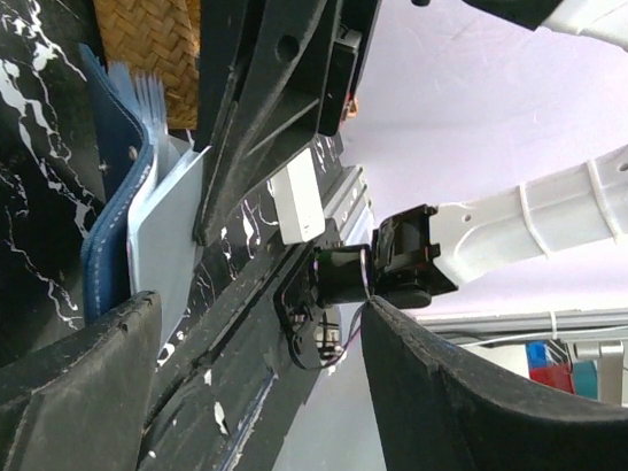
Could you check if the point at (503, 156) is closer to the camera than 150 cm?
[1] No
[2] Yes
[2] Yes
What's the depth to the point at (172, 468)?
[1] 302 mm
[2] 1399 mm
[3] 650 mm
[1] 302 mm
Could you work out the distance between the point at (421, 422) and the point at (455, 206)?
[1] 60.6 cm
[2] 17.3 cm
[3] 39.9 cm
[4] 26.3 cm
[3] 39.9 cm
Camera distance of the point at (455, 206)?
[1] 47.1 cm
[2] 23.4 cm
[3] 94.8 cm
[1] 47.1 cm
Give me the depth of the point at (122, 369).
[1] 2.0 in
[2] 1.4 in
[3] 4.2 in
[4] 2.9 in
[3] 4.2 in
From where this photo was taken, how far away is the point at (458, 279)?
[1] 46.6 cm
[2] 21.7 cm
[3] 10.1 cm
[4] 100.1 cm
[1] 46.6 cm
